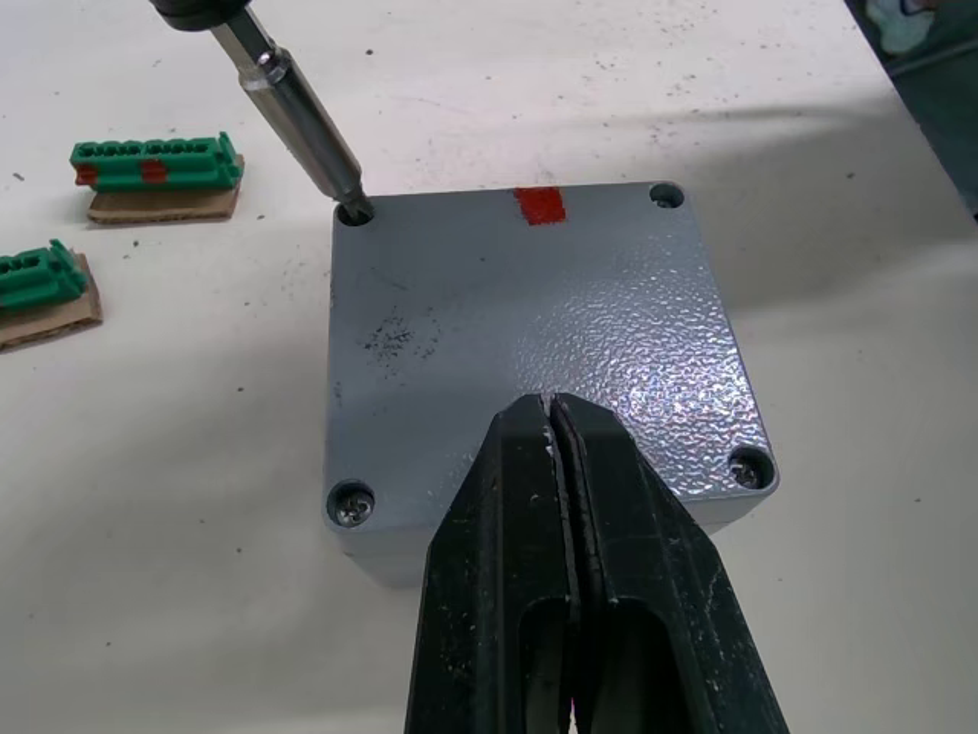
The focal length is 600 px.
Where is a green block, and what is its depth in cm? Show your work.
Location: (174, 164)
Edges: (72, 164), (236, 160)
Apparent size = sqrt((236 - 72)**2 + (164 - 160)**2) = 164 px
Actual size ~ 4.9 cm
Depth = focal length * actual size / apparent size = 600 * 4.9 / 164 = 17.9 cm
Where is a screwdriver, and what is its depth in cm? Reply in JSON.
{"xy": [269, 75], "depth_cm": 8.9}
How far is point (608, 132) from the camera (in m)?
0.223
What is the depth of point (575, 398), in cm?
9.8
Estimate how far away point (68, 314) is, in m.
0.171
